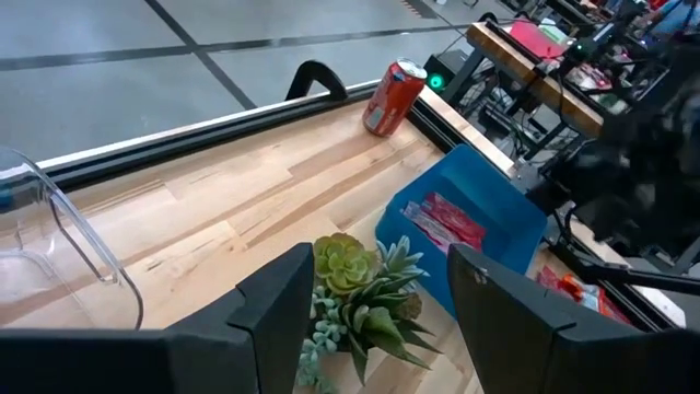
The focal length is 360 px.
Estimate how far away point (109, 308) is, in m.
0.290
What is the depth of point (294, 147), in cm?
51.1
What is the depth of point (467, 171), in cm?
60.8
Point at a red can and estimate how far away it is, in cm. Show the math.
Position in the image: (401, 83)
Endpoints: (372, 133), (414, 62)
Apparent span = √((414 - 372)² + (133 - 62)²) = 82 px
True span ≈ 13.2 cm
Depth = focal length × true span / apparent span = 360 × 13.2 / 82 = 58.0 cm
